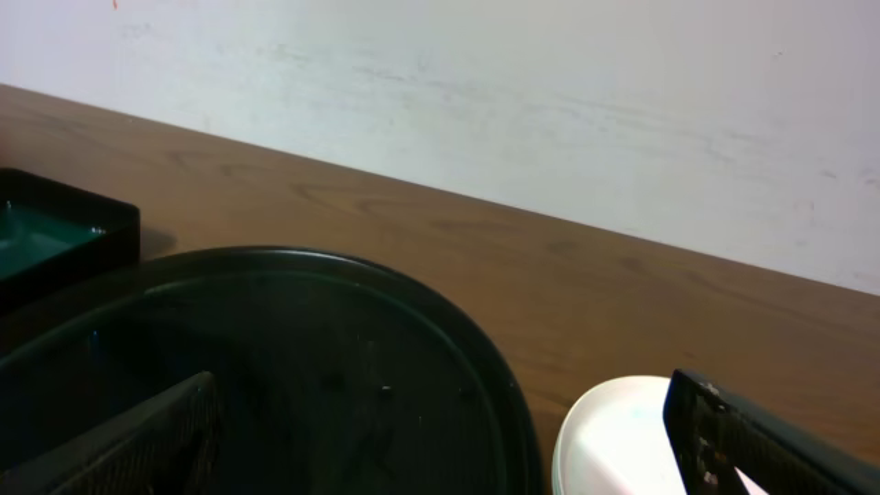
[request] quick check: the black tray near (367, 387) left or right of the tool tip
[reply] left
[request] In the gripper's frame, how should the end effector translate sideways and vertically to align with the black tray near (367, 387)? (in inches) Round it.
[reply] 2 inches left, 6 inches down
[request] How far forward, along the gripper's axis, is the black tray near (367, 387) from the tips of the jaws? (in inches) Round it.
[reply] approx. 7 inches
